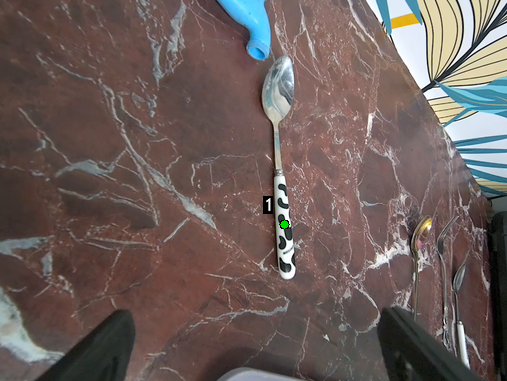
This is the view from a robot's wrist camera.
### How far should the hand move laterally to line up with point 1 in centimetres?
right by 2.4

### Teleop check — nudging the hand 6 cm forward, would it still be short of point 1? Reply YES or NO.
YES.

